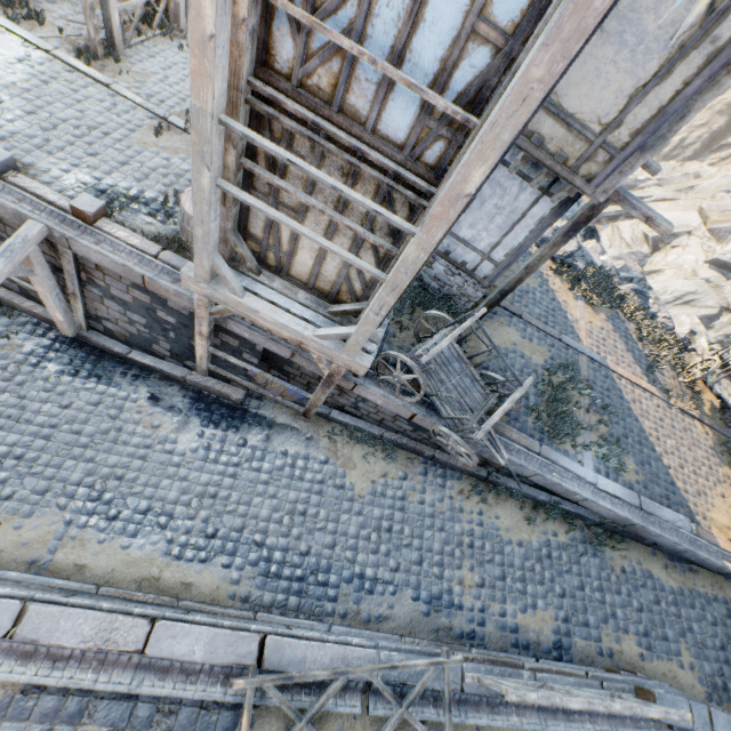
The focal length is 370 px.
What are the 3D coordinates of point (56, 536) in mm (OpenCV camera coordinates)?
(-6023, 3329, 7125)

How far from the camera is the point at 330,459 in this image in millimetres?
8961

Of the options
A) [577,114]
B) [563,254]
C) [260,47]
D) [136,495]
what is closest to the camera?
[260,47]

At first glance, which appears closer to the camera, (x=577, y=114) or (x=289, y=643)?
(x=289, y=643)

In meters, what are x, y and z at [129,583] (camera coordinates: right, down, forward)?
(-4.51, 4.16, 7.00)

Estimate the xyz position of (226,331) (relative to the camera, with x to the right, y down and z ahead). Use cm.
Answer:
(-297, -72, 781)

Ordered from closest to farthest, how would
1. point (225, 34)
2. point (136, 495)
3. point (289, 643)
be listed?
point (225, 34), point (289, 643), point (136, 495)

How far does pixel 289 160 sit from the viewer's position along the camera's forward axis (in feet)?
13.4

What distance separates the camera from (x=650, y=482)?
31.0 ft

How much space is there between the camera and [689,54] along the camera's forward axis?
469 cm

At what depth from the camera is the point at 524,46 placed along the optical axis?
342 cm

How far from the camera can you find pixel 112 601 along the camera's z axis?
4.80 metres

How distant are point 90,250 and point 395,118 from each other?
239 inches

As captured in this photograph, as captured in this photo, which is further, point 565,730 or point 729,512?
point 729,512

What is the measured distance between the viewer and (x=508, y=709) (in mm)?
5801

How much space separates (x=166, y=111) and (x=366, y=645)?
12.1 metres

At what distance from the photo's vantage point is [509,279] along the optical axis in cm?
873

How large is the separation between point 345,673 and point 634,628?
7.49m

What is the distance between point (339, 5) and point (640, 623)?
12.6 m

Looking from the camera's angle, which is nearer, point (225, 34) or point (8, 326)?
point (225, 34)

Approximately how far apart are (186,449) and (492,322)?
8.40 m

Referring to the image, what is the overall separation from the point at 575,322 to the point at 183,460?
11776 millimetres

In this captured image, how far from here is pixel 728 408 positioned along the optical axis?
39.1 feet
